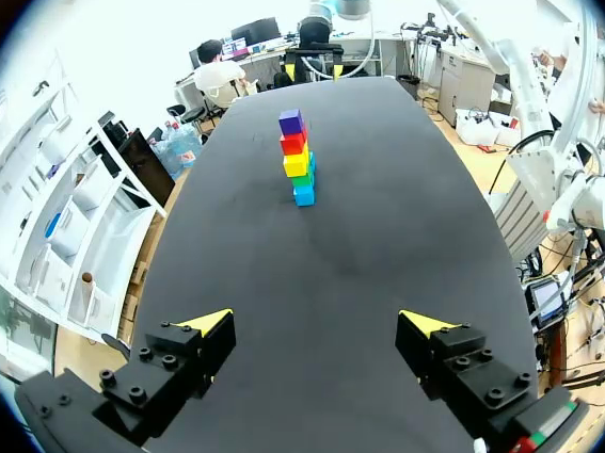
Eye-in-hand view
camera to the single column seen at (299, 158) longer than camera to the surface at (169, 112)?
No
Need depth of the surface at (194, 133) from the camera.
199.6cm
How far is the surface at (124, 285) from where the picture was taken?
115.6cm
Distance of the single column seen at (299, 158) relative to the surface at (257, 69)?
280.2cm
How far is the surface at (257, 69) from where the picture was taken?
232.4cm
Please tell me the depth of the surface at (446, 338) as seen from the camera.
6.6cm
